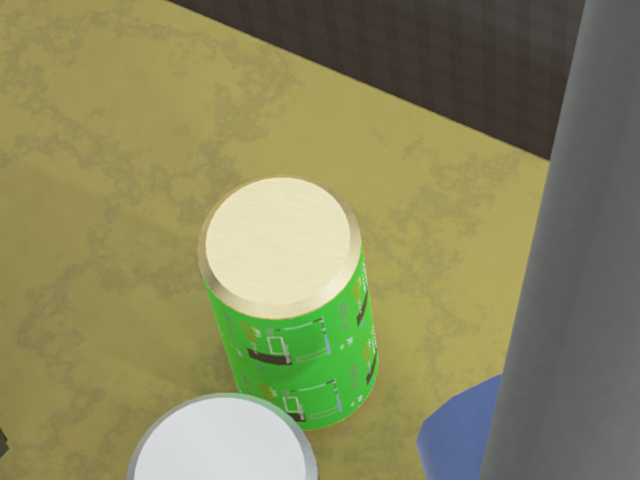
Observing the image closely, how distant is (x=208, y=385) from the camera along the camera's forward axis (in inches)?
33.45

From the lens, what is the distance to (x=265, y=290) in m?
0.73

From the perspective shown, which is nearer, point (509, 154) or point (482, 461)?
point (482, 461)

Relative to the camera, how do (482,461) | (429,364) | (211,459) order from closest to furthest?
(482,461) < (211,459) < (429,364)

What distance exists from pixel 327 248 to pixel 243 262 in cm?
3.4

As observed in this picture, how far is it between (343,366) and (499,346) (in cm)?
9.3

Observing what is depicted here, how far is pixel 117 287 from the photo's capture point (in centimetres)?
87.8

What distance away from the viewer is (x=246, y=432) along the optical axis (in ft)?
2.35

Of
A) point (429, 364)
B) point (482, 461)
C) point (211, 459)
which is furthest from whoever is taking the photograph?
point (429, 364)

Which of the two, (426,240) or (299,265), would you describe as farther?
(426,240)

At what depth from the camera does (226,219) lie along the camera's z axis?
750 millimetres

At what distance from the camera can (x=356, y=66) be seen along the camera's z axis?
1.16m

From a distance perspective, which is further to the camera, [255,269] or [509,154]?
[509,154]

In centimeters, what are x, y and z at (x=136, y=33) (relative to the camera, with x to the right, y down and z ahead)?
(-9.4, -10.5, 94.8)

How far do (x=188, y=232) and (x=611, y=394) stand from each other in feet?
1.44

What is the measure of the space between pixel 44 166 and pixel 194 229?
0.09 meters

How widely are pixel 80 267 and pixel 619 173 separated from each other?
1.706ft

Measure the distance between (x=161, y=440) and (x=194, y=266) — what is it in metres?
0.17

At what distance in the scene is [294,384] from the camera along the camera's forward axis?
786 millimetres

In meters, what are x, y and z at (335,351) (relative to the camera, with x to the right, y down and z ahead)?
(0.006, 0.046, 0.771)

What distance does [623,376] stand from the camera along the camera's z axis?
0.47 meters

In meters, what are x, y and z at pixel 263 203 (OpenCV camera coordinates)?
(-0.023, -0.015, 0.752)

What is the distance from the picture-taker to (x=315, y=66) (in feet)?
3.05
